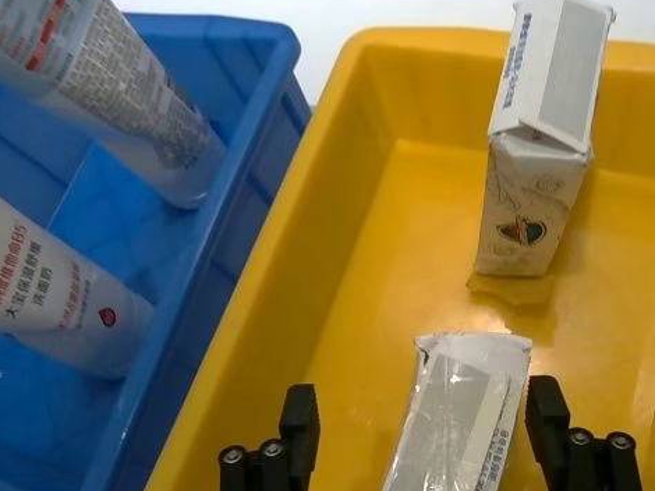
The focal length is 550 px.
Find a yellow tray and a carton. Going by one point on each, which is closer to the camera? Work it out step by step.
Yellow tray: at (360, 265), depth: about 28.4 cm
Carton: at (542, 113), depth: about 16.7 cm
Comparison: 16.7 < 28.4
Closer: carton
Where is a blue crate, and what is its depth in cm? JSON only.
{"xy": [56, 444], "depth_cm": 28.8}
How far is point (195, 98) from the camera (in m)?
0.318
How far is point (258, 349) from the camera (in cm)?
22.3
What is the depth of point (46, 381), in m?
0.303
